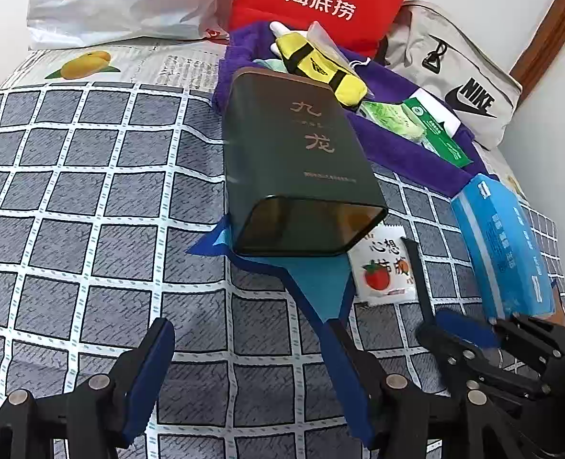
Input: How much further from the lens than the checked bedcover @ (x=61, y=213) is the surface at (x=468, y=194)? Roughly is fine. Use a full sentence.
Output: The camera's distance to the surface at (x=468, y=194) is greater than its distance to the checked bedcover @ (x=61, y=213) by 5 inches.
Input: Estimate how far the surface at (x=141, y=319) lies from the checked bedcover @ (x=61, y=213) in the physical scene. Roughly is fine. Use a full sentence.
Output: Measured point to point, the checked bedcover @ (x=61, y=213) and the surface at (x=141, y=319) are 3 inches apart.
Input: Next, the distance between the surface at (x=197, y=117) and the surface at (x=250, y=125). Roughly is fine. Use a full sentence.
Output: In the real scene, the surface at (x=197, y=117) and the surface at (x=250, y=125) are separated by 3 inches, point to point.
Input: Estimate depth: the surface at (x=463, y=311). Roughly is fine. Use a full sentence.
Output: The photo places the surface at (x=463, y=311) at a depth of 9 inches.
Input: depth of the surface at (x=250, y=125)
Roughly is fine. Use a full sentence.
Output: The surface at (x=250, y=125) appears at a camera distance of 6 inches.
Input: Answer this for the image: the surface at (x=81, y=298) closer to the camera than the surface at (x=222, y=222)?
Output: Yes.
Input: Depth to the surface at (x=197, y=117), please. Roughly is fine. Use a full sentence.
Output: Along the camera's viewing axis, the surface at (x=197, y=117) is 8 inches out.
